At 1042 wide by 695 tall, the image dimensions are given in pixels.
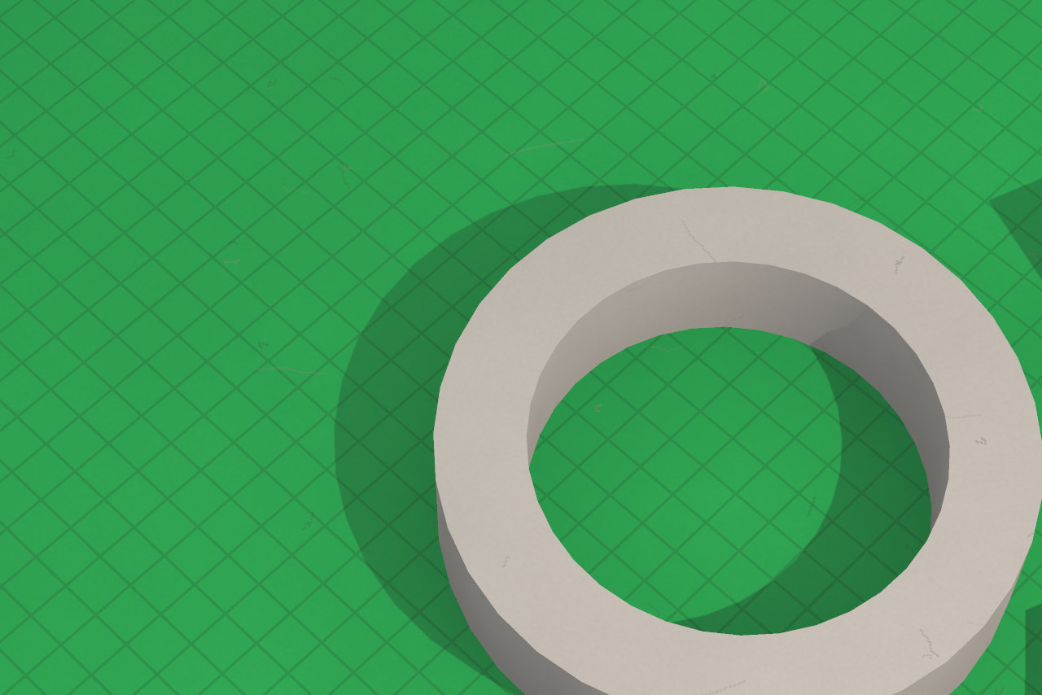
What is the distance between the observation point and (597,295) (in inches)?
19.48

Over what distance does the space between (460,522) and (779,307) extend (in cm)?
8.1

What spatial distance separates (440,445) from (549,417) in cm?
3.6

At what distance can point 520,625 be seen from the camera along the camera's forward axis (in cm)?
46.1

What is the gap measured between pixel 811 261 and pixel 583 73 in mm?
77

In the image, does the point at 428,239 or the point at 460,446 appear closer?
the point at 460,446

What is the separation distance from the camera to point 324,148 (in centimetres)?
54.0

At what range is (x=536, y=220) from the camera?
0.532m

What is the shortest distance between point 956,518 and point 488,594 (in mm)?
84

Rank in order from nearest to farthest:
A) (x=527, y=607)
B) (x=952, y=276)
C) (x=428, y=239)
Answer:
(x=527, y=607) → (x=952, y=276) → (x=428, y=239)

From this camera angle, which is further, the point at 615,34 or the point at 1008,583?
the point at 615,34

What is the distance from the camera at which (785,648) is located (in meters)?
0.460

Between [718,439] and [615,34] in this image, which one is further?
[615,34]

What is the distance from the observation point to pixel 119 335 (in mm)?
518

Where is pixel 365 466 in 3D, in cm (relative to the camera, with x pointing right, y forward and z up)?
(-2.9, 50.4, -2.2)

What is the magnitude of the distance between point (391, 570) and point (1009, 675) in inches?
4.49

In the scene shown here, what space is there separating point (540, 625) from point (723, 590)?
4.5 centimetres

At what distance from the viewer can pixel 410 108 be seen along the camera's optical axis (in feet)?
1.789

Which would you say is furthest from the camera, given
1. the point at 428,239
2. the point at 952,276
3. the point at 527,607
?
the point at 428,239

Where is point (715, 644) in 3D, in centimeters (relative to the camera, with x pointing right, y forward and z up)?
(3.3, 46.0, -5.1)

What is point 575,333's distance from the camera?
1.626 ft

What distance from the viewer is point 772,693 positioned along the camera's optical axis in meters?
0.455

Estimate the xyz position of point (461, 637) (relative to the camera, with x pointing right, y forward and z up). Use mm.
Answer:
(-11, 486, -53)
